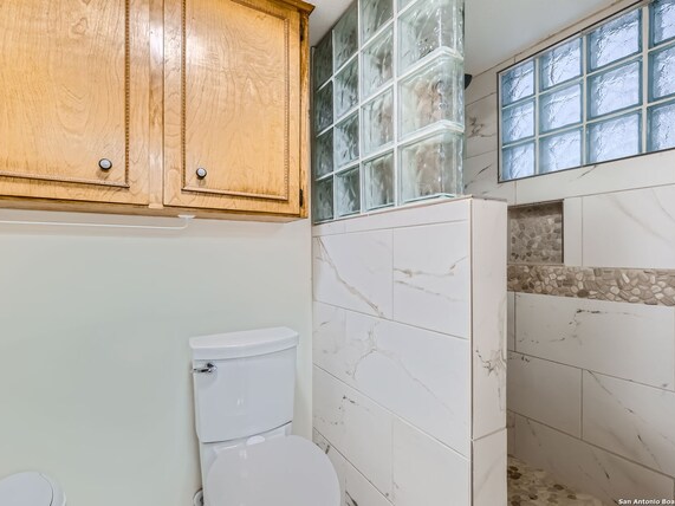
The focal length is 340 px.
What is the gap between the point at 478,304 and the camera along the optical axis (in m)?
0.78

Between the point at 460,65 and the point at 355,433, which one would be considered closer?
the point at 460,65

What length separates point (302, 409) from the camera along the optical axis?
154 centimetres

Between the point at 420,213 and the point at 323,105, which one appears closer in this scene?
the point at 420,213

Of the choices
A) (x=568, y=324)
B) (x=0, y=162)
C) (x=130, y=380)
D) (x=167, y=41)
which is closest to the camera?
(x=0, y=162)

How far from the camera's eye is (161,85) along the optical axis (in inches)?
39.2

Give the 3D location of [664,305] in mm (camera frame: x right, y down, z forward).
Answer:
(1164, 187, 1157)

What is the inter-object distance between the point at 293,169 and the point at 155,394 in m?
0.96

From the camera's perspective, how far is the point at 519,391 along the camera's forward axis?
1658 mm

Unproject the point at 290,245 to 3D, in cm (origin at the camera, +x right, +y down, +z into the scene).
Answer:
(-21, -3, 150)

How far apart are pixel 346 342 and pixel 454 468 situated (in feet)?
1.87

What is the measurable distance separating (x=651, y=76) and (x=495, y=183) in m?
0.71

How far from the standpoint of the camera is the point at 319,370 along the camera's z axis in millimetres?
1505

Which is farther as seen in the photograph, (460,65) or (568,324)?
(568,324)

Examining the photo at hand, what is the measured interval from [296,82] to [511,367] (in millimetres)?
1644

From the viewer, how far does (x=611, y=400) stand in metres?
1.30

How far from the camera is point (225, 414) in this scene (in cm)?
117

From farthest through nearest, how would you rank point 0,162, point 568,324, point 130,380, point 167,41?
1. point 568,324
2. point 130,380
3. point 167,41
4. point 0,162

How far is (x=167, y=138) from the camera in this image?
1.01 meters

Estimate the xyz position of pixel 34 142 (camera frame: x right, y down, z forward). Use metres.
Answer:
(-0.75, -0.28, 0.87)

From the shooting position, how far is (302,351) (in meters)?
1.54

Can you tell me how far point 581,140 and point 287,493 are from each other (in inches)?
69.2

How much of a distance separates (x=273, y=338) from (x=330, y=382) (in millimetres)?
345
